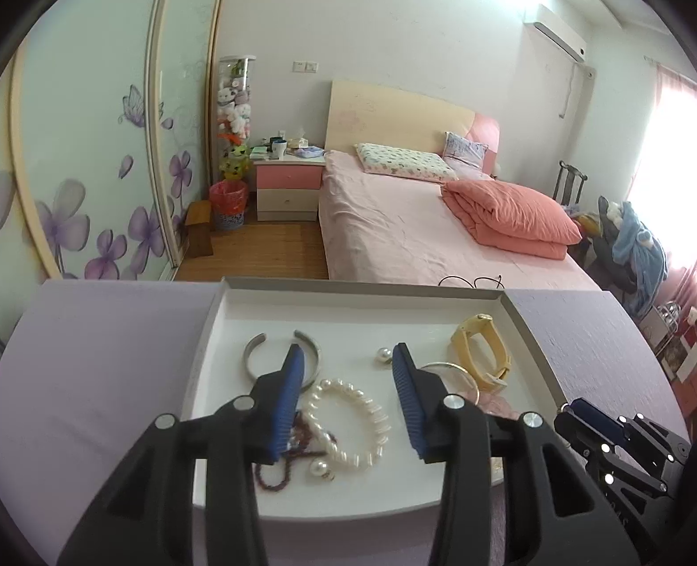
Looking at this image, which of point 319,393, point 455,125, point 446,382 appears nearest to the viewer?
point 319,393

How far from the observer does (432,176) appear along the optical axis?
1623mm

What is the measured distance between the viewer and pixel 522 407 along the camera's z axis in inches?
8.35

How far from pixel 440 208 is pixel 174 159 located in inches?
58.42

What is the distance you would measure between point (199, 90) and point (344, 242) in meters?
1.476

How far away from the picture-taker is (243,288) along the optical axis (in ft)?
0.848

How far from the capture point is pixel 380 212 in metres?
1.189

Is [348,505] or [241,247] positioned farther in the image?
[241,247]

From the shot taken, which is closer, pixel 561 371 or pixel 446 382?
pixel 446 382

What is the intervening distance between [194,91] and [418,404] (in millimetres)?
1935

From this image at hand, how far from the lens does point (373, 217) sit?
114.0cm

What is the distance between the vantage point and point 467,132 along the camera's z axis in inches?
73.10

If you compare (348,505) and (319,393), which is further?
(319,393)

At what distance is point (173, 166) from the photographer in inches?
45.59

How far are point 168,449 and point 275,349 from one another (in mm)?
185

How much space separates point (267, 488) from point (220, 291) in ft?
0.588

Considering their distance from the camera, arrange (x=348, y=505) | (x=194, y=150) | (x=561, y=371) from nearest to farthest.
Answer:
(x=348, y=505) < (x=561, y=371) < (x=194, y=150)

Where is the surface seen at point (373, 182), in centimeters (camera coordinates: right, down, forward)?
(14.4, -57.0, 146.7)

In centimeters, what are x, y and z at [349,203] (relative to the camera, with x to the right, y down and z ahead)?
(0.3, -37.2, 123.4)

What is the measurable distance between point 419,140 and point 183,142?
65.86 inches

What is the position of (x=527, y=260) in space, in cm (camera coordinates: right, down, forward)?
(86.6, -10.9, 111.0)

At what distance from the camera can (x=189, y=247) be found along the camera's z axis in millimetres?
1417

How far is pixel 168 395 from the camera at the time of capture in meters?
0.178
